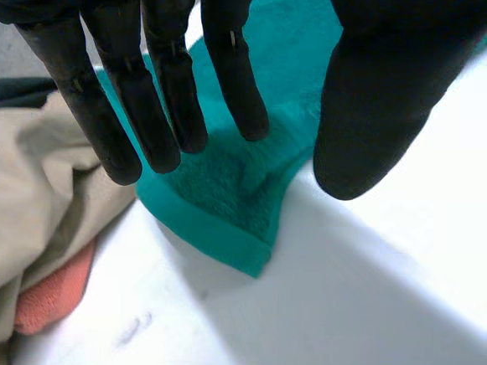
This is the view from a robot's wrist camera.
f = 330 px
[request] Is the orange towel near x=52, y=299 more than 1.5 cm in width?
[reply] Yep
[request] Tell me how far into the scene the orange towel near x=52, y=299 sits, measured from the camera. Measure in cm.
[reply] 23.0
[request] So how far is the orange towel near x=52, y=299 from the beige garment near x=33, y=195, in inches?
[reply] 2.9
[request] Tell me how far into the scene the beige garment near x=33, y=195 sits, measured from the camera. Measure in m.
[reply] 0.222
